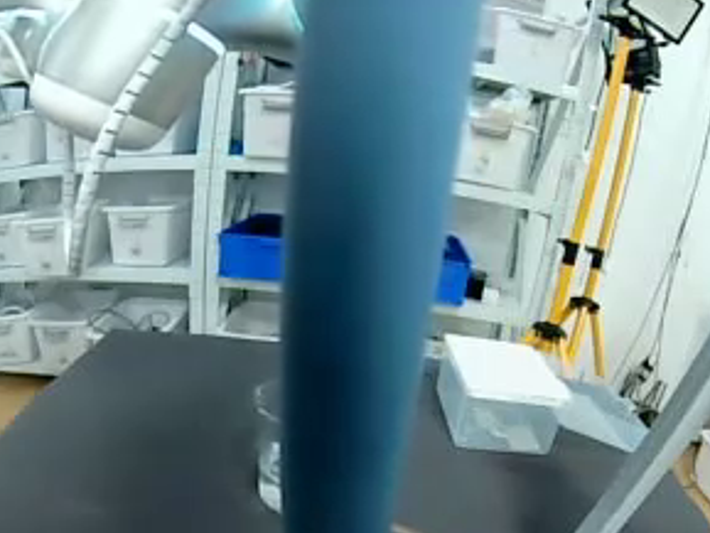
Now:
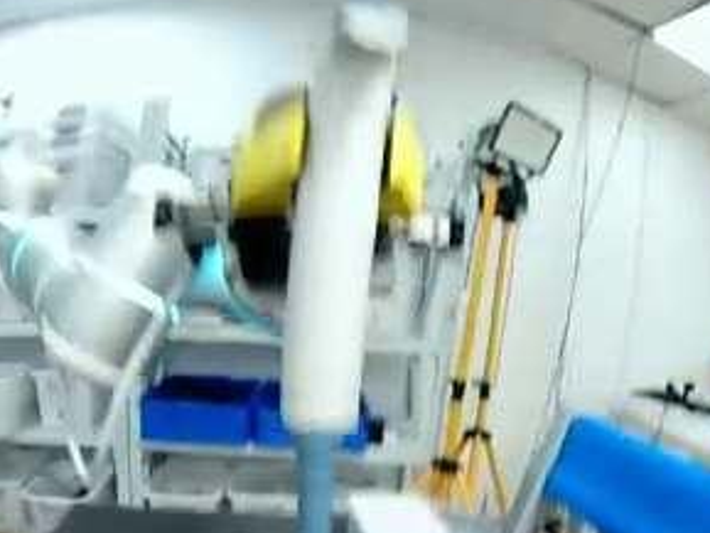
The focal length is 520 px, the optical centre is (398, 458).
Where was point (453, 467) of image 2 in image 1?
[555, 335]
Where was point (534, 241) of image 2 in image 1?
[662, 116]
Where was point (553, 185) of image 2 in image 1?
[686, 63]
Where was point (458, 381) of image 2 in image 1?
[570, 244]
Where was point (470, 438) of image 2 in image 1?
[576, 307]
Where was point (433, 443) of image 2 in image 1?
[537, 306]
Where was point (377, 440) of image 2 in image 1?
[475, 297]
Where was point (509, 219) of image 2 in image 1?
[638, 88]
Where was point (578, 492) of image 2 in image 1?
out of view
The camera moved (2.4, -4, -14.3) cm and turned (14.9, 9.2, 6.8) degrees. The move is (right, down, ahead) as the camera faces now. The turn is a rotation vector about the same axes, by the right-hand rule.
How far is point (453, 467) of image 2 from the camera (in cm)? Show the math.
In image 1: (555, 335)
Lens distortion: too large to triangulate
Estimated depth ≈ 188.8 cm
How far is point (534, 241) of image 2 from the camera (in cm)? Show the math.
In image 1: (662, 116)
Lens distortion: too large to triangulate
Estimated depth ≈ 239.1 cm
